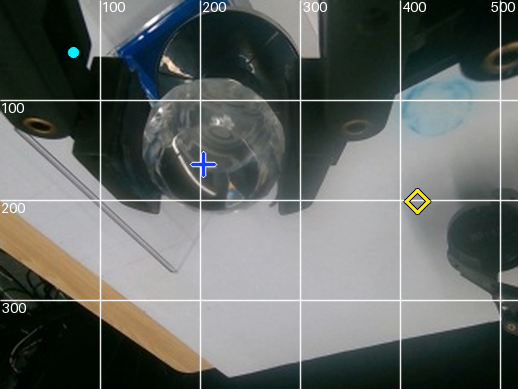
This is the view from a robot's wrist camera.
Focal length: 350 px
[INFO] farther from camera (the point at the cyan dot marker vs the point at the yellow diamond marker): The point at the yellow diamond marker
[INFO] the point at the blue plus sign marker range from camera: 8.9 cm
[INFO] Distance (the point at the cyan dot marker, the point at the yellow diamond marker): 30.5 cm
